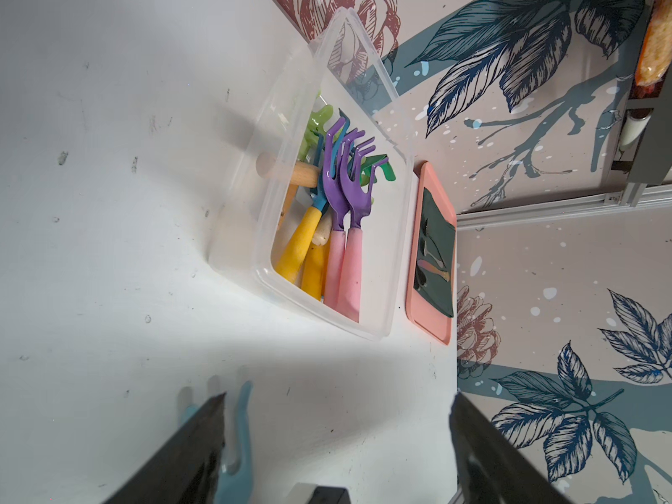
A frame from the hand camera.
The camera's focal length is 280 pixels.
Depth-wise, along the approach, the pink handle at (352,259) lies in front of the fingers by 8 inches.
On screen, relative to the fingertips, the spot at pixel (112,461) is lower.
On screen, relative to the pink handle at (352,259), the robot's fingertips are lower.
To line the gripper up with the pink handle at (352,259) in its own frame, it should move 1 inch to the right and 3 inches down.
